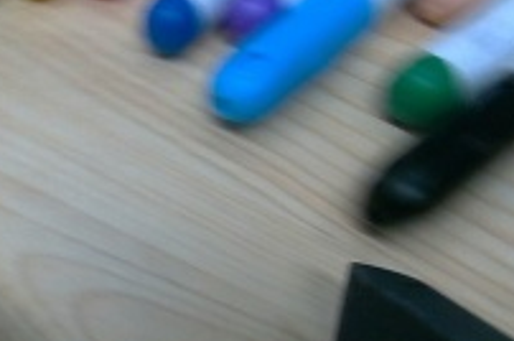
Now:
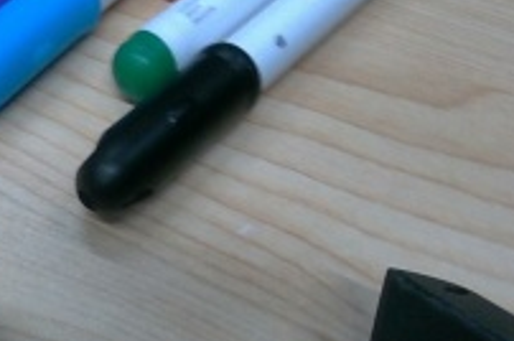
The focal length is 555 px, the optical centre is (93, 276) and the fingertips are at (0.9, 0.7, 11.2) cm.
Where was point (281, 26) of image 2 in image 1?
out of view
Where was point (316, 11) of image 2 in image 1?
out of view
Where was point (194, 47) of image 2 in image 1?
[489, 77]
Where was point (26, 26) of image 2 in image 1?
[302, 39]
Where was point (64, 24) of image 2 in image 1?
[335, 40]
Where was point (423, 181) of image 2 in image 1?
out of view
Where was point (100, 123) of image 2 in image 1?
[359, 138]
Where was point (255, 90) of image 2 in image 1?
out of view
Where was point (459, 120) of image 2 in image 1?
out of view
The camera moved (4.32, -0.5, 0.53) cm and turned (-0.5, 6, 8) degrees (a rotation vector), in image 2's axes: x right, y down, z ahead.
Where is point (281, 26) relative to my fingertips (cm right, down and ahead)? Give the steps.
Match in image 1: out of view, so can't triangulate
Depth ≈ 12.5 cm
Right of the camera = (x − centre x) × depth / focal length = (281 − 93) × 12.5 / 555 = 4.2 cm
Down from the camera = (y − centre y) × depth / focal length = (26 − 276) × 12.5 / 555 = -5.6 cm
From the fingertips = (right, down, depth) − fingertips = (4.2, -5.6, 12.5) − (0.9, 0.7, 11.2) = (3.3, -6.3, 1.3) cm
If I closed now, would that point be between the fingertips? no
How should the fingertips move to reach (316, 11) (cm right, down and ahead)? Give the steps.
Match in image 1: out of view, so can't triangulate
Depth ≈ 13.0 cm
Right of the camera = (x − centre x) × depth / focal length = (316 − 93) × 13.0 / 555 = 5.2 cm
Down from the camera = (y − centre y) × depth / focal length = (11 − 276) × 13.0 / 555 = -6.2 cm
From the fingertips = (right, down, depth) − fingertips = (5.2, -6.2, 13.0) − (0.9, 0.7, 11.2) = (4.3, -6.9, 1.8) cm
If I closed now, would that point be between the fingertips? no
